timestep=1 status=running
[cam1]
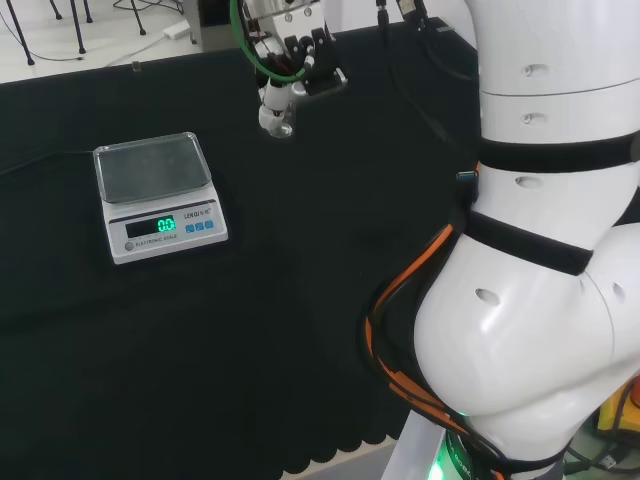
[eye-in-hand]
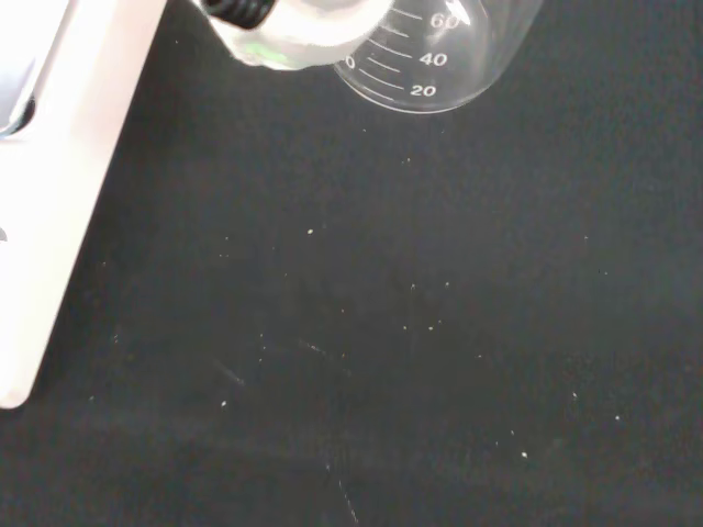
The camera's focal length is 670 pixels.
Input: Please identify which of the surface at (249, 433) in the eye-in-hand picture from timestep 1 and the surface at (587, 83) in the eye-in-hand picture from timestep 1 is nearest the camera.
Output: the surface at (249, 433) in the eye-in-hand picture from timestep 1
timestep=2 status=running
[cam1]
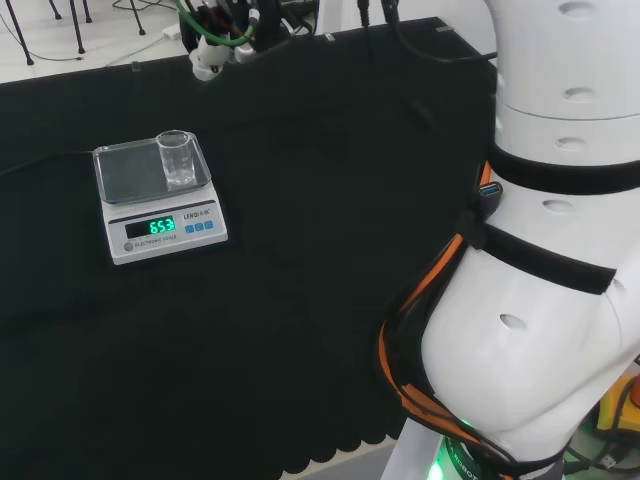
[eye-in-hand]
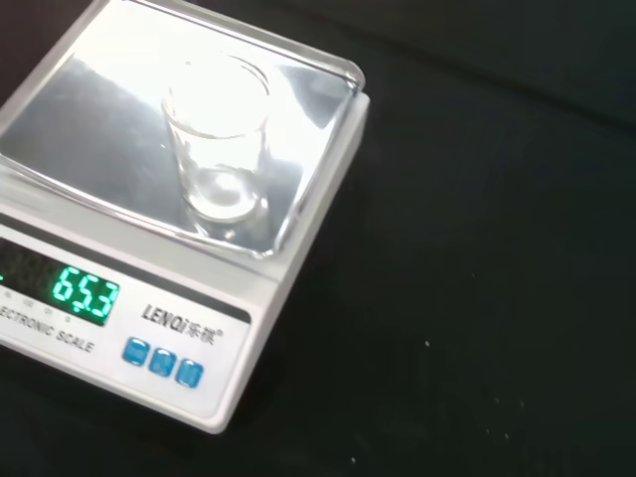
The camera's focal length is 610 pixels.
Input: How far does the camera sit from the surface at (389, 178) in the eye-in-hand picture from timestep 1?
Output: 33.1cm
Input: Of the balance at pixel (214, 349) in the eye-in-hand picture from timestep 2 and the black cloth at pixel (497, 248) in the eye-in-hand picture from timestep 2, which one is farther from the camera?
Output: the black cloth
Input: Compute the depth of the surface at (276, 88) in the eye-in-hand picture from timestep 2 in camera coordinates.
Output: 38.7cm
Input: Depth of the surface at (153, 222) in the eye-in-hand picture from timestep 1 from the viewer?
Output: 31.3cm
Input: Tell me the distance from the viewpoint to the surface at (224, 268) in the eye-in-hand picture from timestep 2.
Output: 34.3cm
